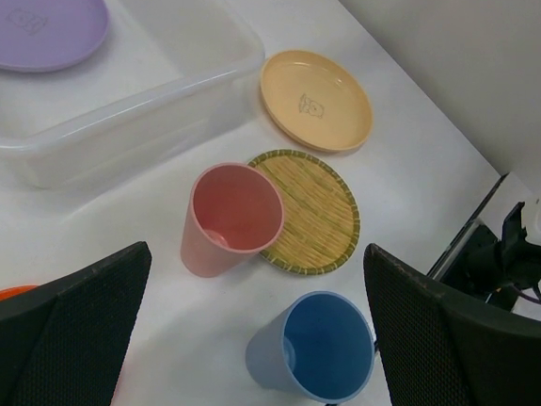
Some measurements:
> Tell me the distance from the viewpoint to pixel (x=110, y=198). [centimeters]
Approx. 41.1 centimeters.
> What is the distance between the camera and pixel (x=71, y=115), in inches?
Approx. 17.1 inches.
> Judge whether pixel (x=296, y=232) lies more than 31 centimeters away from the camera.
Yes.
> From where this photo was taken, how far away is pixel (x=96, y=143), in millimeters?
Approx. 361 millimeters.
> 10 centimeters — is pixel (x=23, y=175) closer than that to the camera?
No.
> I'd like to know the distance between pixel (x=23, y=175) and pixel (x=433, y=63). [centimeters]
Approx. 73.0 centimeters.
